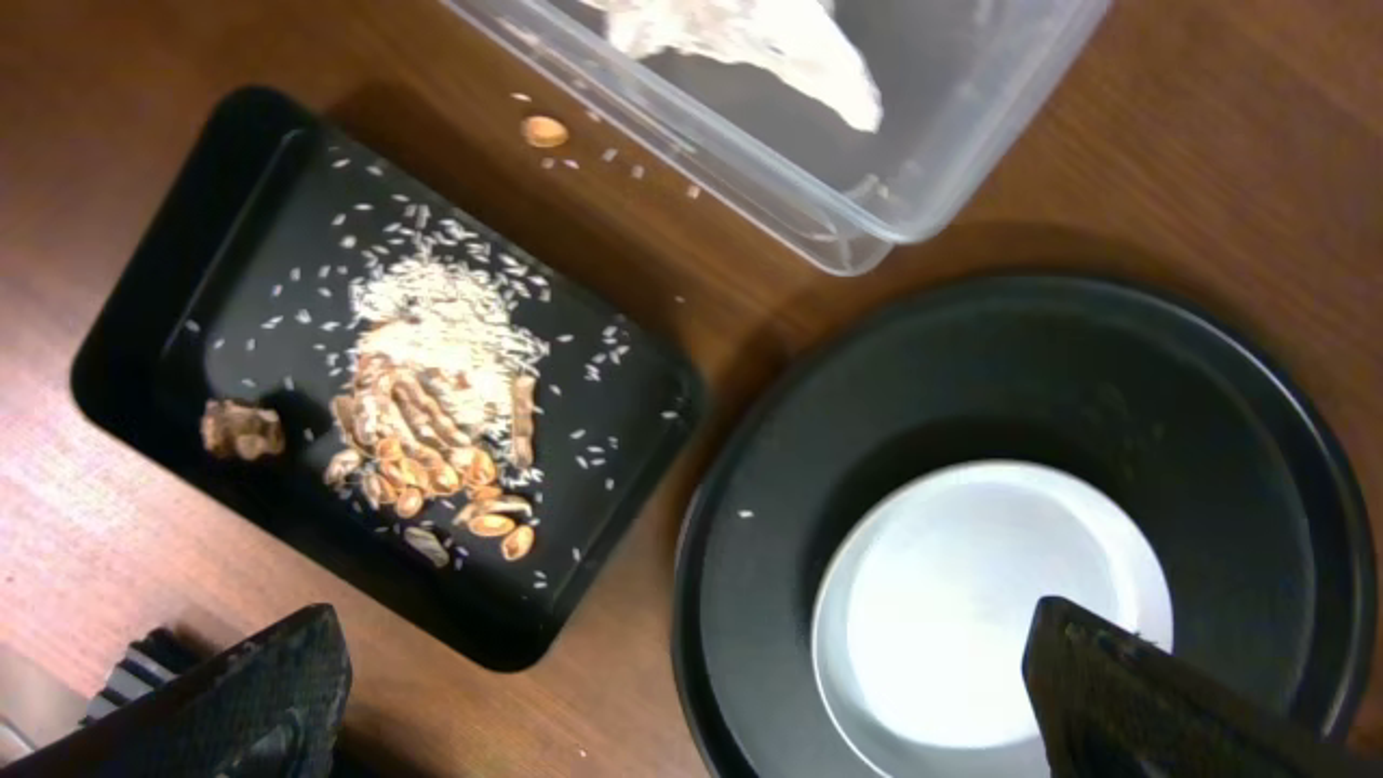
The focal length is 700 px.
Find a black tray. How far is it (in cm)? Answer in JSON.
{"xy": [266, 184], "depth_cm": 36.6}
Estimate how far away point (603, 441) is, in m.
0.377
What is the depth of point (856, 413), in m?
0.375
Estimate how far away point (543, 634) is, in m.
0.372
